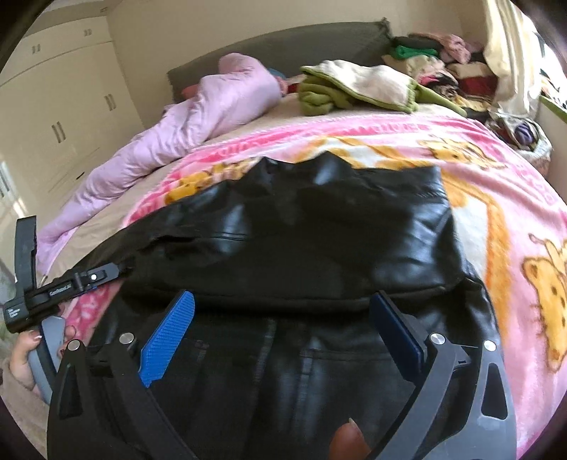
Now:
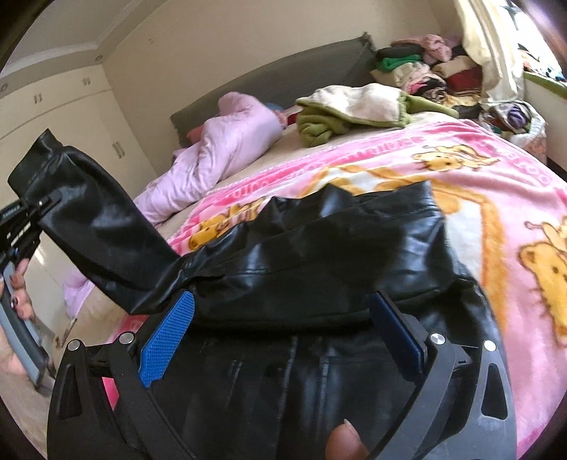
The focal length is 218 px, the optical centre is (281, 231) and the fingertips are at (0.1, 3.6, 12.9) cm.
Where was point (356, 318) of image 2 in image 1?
[348, 307]
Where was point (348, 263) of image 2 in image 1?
[343, 240]
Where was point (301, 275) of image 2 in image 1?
[286, 247]
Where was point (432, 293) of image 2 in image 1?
[437, 290]
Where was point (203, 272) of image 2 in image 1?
[173, 231]
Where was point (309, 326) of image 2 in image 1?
[290, 310]
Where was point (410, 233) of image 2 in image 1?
[418, 217]
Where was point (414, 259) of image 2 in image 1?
[420, 248]
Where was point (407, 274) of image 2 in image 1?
[412, 263]
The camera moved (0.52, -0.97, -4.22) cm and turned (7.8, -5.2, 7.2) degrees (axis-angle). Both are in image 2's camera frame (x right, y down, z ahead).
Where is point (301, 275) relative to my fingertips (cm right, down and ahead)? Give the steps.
In image 1: (286, 247)
Lens distortion: small
Without the rotation = (286, 247) rotated by (-7.8, 5.2, -7.2) degrees = (310, 275)
Shift in x = 310 - 301 = 9 px, too small to triangulate
Depth ≈ 26.4 cm
Right of the camera = (x - centre x) × depth / focal length = (301 - 281) × 26.4 / 218 = 2.4 cm
Down from the camera = (y - centre y) × depth / focal length = (275 - 231) × 26.4 / 218 = 5.3 cm
Offset = (right, down, depth) - fingertips = (2.4, 5.3, 26.4) - (0.1, 3.6, 12.9) = (2.3, 1.7, 13.5) cm
Is that point where the fingertips would close? no
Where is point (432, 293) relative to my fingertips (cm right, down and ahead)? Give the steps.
In image 1: (437, 290)
Lens distortion: significant, but it mostly cancels in the depth
Without the rotation = (437, 290) rotated by (-7.8, 5.2, -7.2) degrees = (486, 305)
Shift in x = 486 - 432 = 54 px
Pixels from centre = 486 - 281 = 205 px
Depth = (focal length × move right - pixels from centre × move ahead) / shift = (218 × 0.52 - 205 × (-4.22)) / 54 = (113.36 - (-865.1)) / 54 = 978.46 / 54 = 18.1 cm
Right of the camera ≈ 15.8 cm
Down from the camera ≈ 6.5 cm
Offset = (right, down, depth) - fingertips = (15.8, 6.5, 18.1) - (0.1, 3.6, 12.9) = (15.7, 2.9, 5.2) cm
Is that point where the fingertips would close? no
